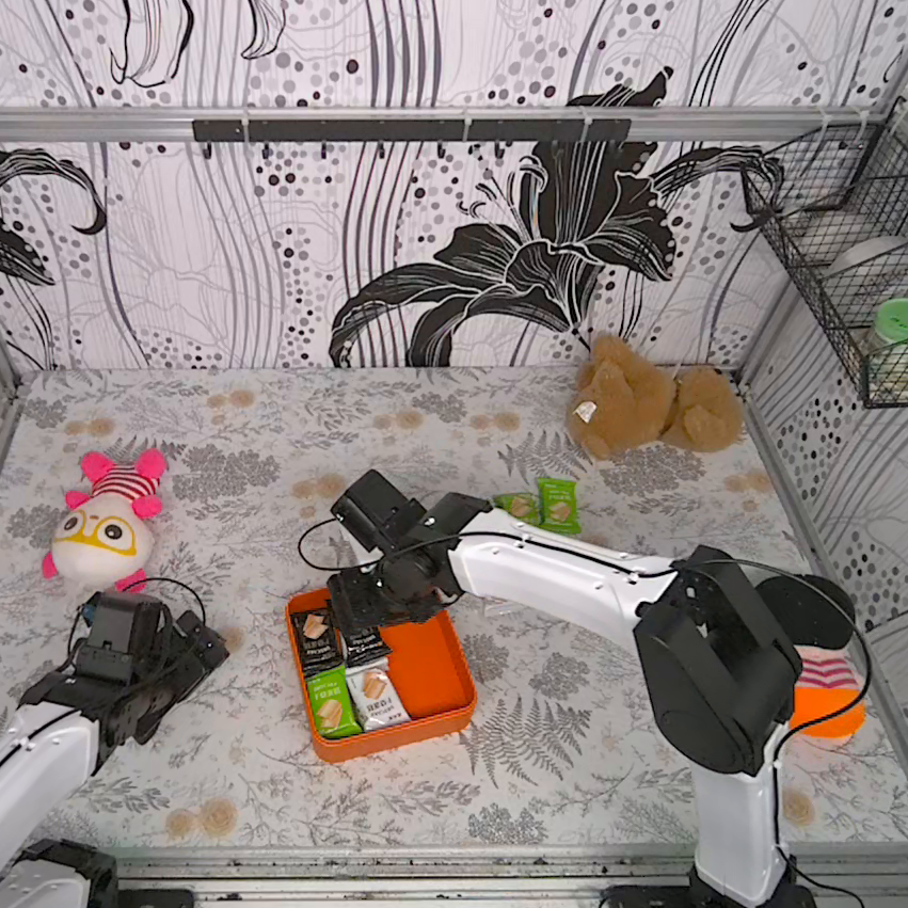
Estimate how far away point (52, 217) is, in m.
1.06
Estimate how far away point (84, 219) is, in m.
1.06
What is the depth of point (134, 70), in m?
0.91
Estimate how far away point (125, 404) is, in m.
1.21
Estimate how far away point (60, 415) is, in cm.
119.0
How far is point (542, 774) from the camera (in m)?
0.85
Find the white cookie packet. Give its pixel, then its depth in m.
(380, 704), 0.870 m
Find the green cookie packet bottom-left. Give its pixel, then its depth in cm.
(334, 704), 86.8 cm
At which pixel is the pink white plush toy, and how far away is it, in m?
(104, 535), 0.961 m
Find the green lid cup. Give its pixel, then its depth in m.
(906, 340), 0.730 m
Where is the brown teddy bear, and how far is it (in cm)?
(625, 404), 106.9 cm
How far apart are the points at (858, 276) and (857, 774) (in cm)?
53.4
